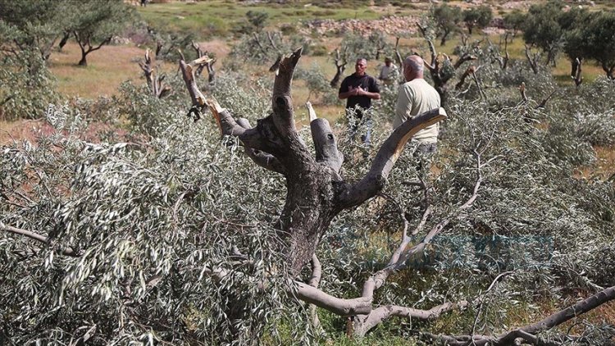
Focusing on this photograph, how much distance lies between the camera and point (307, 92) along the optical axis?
20500mm

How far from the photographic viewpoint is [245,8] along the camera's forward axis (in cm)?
7831

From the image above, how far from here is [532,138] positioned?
6.07 metres

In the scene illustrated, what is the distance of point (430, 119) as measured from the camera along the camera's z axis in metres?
3.98

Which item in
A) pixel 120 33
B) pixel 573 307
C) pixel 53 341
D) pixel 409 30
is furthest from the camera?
pixel 409 30

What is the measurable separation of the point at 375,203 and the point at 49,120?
2.96 metres

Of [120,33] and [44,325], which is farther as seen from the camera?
[120,33]

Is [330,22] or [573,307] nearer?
[573,307]

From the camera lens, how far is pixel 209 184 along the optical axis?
3248 mm

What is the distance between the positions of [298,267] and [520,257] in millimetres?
2008

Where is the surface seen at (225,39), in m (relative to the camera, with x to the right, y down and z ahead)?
(-6.61, -10.80, 49.69)

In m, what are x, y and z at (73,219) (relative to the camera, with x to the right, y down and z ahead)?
(-1.12, 0.22, 2.94)

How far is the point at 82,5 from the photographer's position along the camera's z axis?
29219mm

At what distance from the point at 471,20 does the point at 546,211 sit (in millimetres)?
49541

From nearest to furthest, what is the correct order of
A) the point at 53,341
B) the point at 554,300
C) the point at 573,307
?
the point at 53,341
the point at 573,307
the point at 554,300

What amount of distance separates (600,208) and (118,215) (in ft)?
17.5

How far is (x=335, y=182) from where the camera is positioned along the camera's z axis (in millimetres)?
4012

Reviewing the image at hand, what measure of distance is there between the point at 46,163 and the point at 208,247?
1.63m

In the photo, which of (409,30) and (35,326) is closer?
(35,326)

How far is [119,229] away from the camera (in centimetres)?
291

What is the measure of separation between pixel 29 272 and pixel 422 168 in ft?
11.4

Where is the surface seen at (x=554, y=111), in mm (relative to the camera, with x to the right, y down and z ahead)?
(4824, -1208, 11961)

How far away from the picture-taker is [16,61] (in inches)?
552
